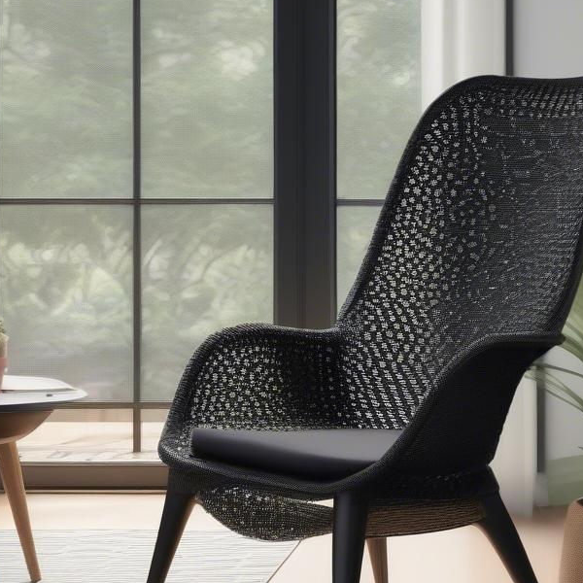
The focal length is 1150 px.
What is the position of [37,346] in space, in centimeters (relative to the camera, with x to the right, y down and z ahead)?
(-80, 17, 362)

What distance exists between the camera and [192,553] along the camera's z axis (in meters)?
2.92

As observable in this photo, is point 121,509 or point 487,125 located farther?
point 121,509

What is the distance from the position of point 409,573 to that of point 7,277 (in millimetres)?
1625

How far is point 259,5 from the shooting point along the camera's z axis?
3610mm

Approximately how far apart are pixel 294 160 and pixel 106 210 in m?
0.61

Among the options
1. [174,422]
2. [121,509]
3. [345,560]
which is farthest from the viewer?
[121,509]

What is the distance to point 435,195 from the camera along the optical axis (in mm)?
2541

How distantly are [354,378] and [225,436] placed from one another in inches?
19.1

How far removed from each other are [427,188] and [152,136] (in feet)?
4.31

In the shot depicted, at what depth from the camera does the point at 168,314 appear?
11.9 ft

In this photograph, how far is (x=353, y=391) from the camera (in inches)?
99.0

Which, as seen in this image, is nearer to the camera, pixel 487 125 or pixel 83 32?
pixel 487 125

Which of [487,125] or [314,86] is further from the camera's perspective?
[314,86]

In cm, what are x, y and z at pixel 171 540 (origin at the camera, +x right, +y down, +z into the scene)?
(-24, 49, 226)

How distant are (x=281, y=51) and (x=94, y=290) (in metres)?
0.95

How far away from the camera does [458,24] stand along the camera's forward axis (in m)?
3.35

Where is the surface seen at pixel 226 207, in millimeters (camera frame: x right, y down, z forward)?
(-203, -264, 3618)

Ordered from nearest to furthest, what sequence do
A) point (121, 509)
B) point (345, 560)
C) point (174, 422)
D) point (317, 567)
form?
point (345, 560) → point (174, 422) → point (317, 567) → point (121, 509)

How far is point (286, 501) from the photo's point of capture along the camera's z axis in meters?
2.13

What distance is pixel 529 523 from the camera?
3262mm

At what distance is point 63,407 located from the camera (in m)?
3.68

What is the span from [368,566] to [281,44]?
65.1 inches
